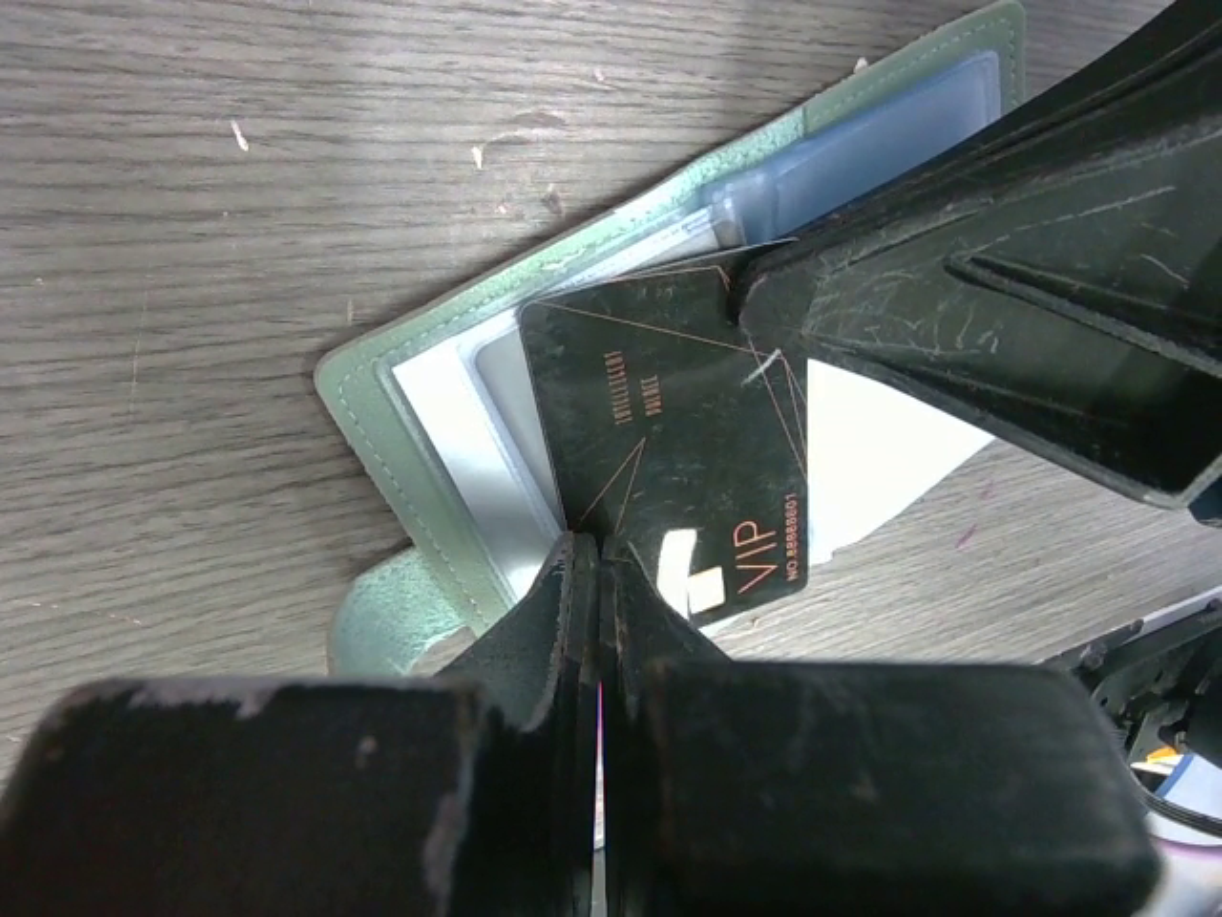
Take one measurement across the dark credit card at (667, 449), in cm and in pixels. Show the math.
Actual span ≈ 5.3 cm
Edge pixels: (557, 477), (805, 415)
Span in pixels = √((805 - 557)² + (477 - 415)²) = 256 px
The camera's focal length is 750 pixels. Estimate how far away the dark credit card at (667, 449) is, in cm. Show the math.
Depth = focal length × actual span / span in pixels = 750 × 5.3 / 256 = 15.5 cm
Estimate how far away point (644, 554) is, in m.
0.16
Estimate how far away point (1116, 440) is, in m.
0.12
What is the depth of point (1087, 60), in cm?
17.3
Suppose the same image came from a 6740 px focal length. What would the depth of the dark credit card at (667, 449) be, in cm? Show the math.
Depth = focal length × actual span / span in pixels = 6740 × 5.3 / 256 = 139.5 cm
